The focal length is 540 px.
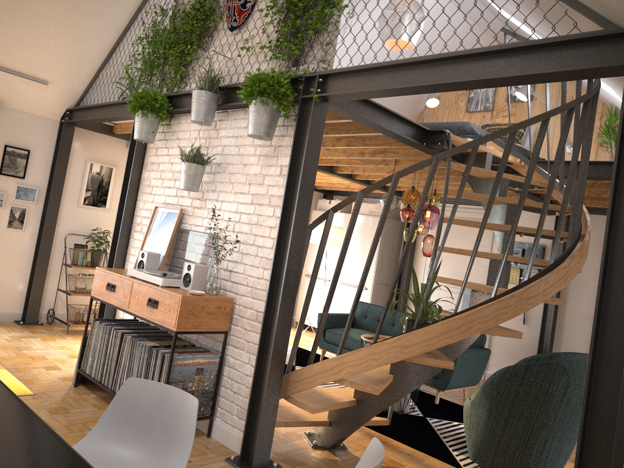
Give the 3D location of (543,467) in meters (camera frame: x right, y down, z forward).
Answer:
(1.58, 1.75, 3.69)

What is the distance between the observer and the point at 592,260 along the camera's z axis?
21.8 feet

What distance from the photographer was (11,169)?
603cm

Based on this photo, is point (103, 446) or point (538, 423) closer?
point (103, 446)

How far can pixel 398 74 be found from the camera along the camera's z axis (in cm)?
307

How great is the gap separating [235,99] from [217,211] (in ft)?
2.85

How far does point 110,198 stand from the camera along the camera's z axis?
686 cm

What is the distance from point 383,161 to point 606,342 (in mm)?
3862

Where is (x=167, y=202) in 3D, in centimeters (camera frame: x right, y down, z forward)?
(-123, -8, 461)

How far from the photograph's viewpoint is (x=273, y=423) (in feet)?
11.1

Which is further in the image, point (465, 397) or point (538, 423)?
point (465, 397)

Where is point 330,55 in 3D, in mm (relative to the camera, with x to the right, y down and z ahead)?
(126, -1056, 3671)

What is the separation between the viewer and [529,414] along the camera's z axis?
3.67m

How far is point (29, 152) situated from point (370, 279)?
488cm

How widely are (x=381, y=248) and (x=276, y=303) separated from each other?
4911 mm

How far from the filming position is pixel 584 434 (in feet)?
6.98

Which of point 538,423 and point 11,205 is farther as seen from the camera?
point 11,205

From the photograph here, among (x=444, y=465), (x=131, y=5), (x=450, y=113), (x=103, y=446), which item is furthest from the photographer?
(x=450, y=113)

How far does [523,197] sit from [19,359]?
172 inches

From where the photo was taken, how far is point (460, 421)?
5.08m

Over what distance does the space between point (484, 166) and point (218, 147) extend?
88.0 inches

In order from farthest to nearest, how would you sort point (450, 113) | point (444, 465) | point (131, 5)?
point (450, 113)
point (131, 5)
point (444, 465)

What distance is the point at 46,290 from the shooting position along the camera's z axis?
6398mm
